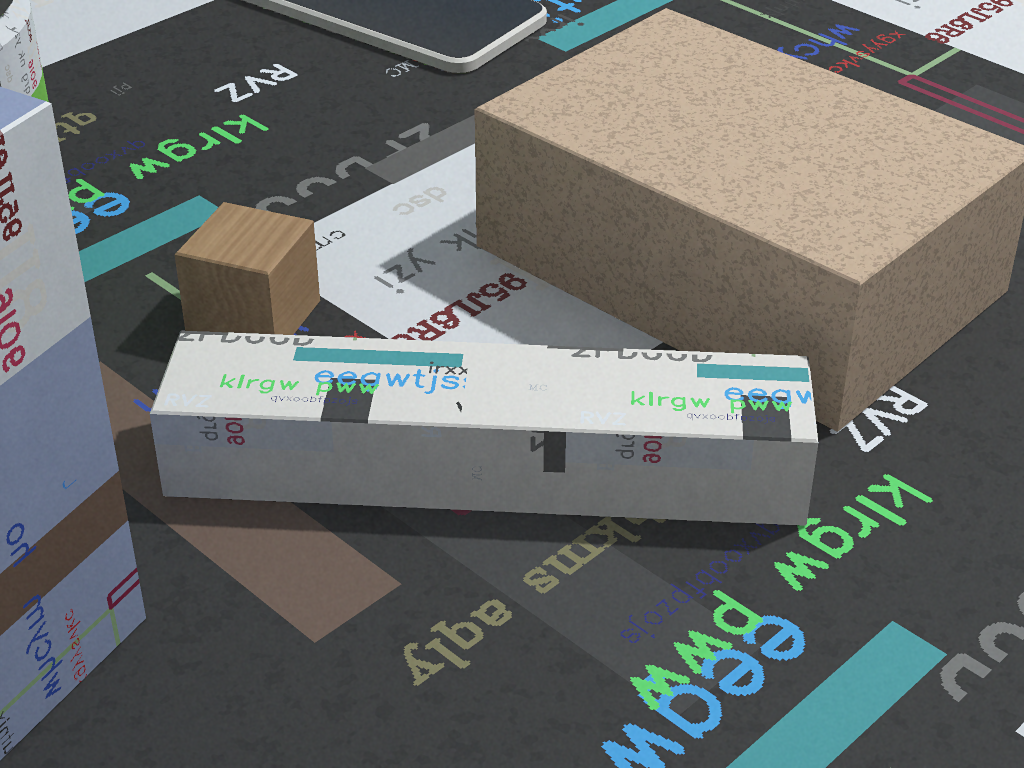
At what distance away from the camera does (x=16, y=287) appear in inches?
16.69

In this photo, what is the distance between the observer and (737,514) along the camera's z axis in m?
0.554

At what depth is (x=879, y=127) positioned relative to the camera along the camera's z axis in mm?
633

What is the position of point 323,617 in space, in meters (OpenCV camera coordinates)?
(-0.057, 0.071, 0.524)

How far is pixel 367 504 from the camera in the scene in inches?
22.13

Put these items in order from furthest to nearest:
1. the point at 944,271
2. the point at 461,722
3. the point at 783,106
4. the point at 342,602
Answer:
the point at 783,106, the point at 944,271, the point at 342,602, the point at 461,722

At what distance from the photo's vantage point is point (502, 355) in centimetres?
56.7

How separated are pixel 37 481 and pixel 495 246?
0.858 feet

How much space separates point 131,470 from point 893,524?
25.1cm

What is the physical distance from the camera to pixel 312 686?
19.76 inches

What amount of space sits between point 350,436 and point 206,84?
0.988ft

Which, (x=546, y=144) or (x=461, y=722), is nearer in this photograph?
(x=461, y=722)

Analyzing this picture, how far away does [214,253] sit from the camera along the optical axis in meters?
0.613

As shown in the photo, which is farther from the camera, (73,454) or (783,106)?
(783,106)

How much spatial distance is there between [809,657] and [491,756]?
10.1cm

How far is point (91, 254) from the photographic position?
679mm

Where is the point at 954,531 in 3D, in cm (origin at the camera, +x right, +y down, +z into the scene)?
(14.2, 4.7, 55.4)
